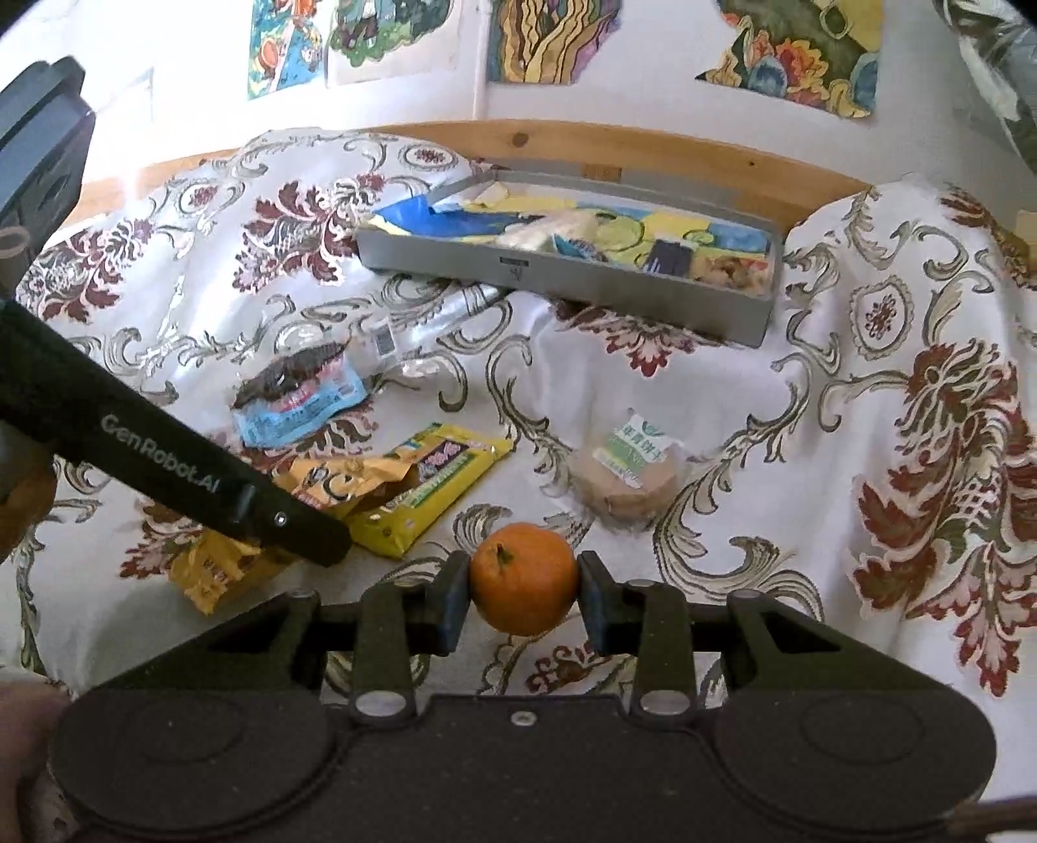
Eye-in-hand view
In reality, the small orange @ x=524, y=574 is 2.9 cm wide.
Between the floral cloth @ x=862, y=481 and the gold snack packet @ x=452, y=454, the object deeper in the scene is the gold snack packet.
